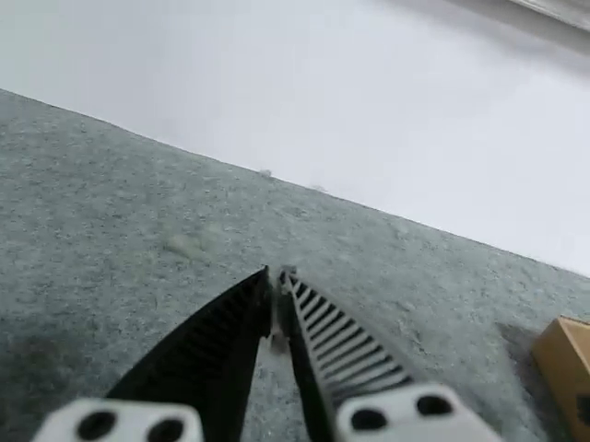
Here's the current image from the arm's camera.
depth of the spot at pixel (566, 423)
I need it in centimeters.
33.8 centimetres
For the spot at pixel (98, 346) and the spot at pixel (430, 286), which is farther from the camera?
the spot at pixel (430, 286)
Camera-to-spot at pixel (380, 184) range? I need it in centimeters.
54.6 centimetres
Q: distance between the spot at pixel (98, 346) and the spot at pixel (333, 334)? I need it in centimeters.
22.5 centimetres
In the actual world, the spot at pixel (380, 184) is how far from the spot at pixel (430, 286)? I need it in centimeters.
15.4 centimetres
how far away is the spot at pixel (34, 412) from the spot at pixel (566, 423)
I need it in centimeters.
38.5 centimetres
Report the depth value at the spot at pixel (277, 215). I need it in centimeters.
48.0 centimetres
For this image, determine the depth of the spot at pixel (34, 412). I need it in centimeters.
22.8 centimetres
